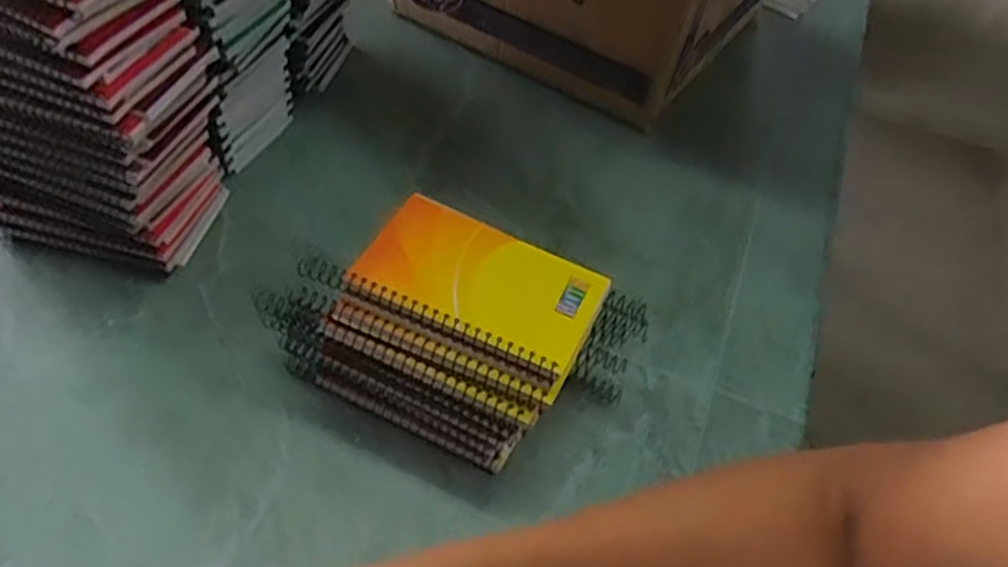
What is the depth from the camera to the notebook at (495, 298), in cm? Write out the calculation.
Opposite edges: (384, 225), (590, 330)
Physical size across the view ≈ 12.9 cm
Size in pixels = sqrt((590 - 384)^2 + (330 - 225)^2) = 231 px
Focal length ≈ 790 px
Depth = focal length * physical size / size in pixels = 790 * 12.9 / 231 = 44.1 cm
